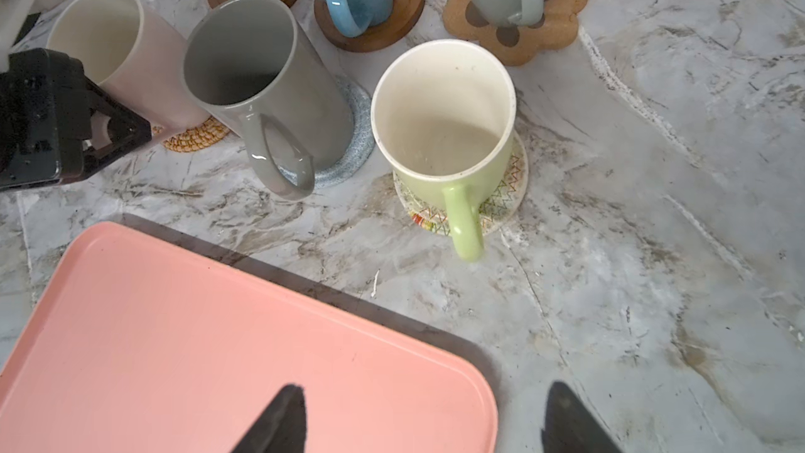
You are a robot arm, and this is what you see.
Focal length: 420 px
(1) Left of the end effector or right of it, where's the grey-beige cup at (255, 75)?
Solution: Left.
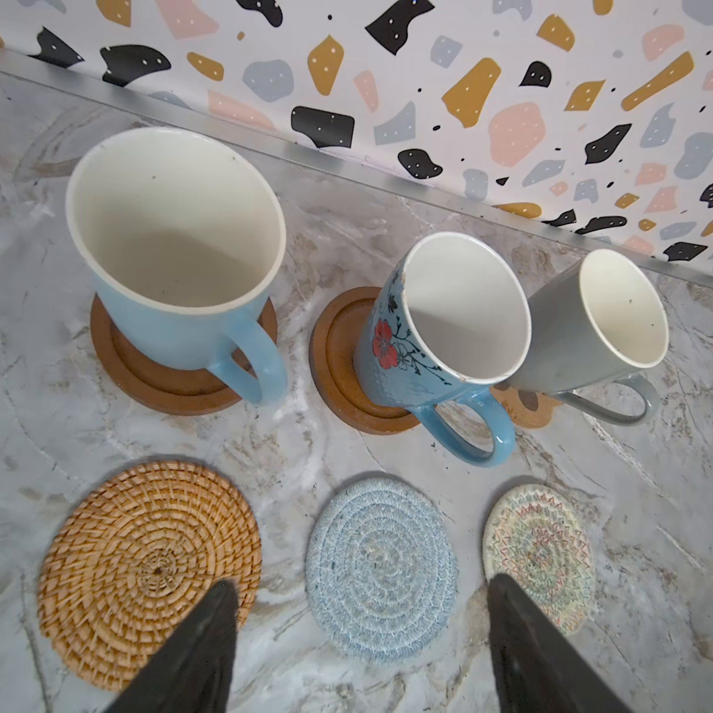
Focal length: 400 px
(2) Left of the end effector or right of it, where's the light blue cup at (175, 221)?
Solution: Left.
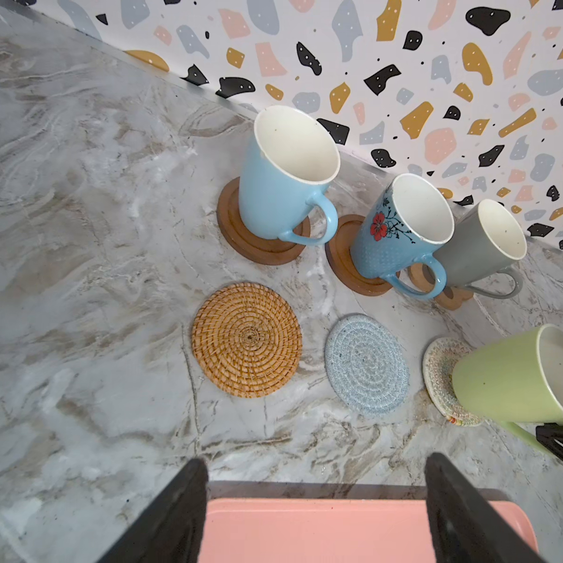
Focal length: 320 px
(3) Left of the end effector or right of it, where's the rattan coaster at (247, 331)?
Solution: Left.
